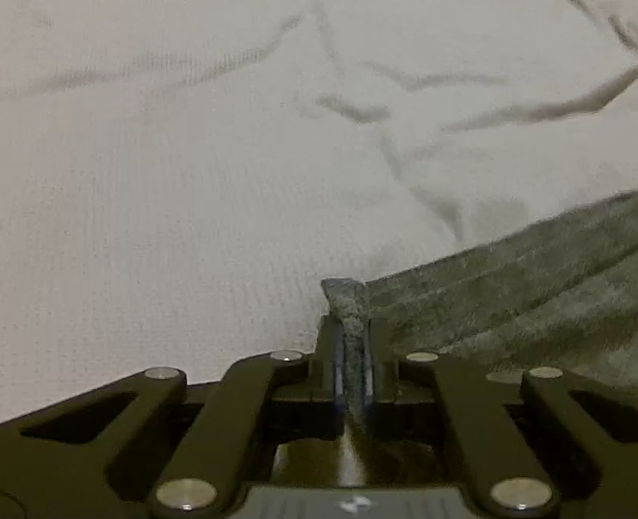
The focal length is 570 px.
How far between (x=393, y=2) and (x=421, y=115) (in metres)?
0.23

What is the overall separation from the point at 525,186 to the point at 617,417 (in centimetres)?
21.1

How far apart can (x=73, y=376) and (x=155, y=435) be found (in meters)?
0.11

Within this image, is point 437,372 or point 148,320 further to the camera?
point 148,320

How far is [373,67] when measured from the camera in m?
0.39

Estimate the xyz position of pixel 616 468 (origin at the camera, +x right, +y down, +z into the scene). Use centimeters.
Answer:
(3.6, 2.7, 6.2)

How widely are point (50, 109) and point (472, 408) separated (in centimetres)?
31.7

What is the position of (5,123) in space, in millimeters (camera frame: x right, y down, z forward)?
(-188, -76, 302)

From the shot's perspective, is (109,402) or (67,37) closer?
(109,402)

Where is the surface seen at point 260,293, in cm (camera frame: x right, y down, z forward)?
(-2.1, 1.2, 20.7)

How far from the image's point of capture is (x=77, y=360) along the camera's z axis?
180 millimetres

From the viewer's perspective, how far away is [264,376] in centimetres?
10.2

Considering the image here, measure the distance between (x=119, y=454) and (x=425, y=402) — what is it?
54 mm

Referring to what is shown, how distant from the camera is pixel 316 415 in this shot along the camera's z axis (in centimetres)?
10.2

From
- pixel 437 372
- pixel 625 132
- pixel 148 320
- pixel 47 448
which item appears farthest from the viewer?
pixel 625 132

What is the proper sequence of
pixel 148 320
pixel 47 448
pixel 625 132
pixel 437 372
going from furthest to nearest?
pixel 625 132, pixel 148 320, pixel 437 372, pixel 47 448

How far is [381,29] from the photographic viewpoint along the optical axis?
451 mm

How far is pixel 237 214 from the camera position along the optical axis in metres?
0.25

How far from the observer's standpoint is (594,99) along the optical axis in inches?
15.04

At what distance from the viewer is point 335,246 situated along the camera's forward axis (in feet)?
0.75

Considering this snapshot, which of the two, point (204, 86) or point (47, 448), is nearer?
point (47, 448)

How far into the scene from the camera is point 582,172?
0.28 m

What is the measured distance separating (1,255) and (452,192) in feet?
0.67
